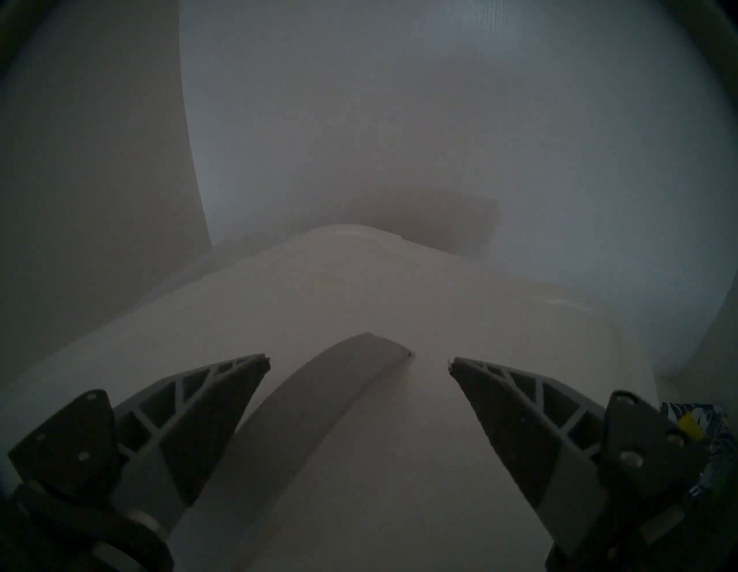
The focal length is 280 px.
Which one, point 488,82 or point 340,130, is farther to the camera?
point 340,130

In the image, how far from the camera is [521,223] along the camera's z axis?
0.36m

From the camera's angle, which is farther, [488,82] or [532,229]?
[532,229]

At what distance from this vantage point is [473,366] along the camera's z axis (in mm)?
98

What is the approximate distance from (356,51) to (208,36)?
220mm

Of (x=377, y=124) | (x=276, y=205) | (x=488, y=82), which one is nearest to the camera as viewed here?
(x=488, y=82)

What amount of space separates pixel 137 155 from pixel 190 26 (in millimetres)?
205

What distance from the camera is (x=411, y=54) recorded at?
0.29 m

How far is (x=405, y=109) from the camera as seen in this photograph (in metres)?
0.32

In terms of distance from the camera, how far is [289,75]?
33.1 centimetres

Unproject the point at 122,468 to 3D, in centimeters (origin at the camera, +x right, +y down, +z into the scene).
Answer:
(-5.0, 3.8, 4.5)

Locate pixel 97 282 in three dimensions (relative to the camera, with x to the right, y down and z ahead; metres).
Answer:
(-0.347, 0.001, 0.310)

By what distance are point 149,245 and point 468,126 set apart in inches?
18.45

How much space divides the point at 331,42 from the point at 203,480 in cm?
41.5

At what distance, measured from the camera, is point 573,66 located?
248mm

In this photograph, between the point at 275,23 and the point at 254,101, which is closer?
the point at 275,23

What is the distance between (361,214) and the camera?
0.41 m

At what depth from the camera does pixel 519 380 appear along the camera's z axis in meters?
0.08

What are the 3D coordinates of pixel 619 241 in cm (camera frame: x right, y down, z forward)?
(35.1, -5.6, 33.4)

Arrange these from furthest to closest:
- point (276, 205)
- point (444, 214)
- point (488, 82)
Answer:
point (276, 205) → point (444, 214) → point (488, 82)

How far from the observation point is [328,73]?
12.64 inches

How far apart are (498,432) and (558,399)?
2.1cm

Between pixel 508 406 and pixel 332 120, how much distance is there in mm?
378
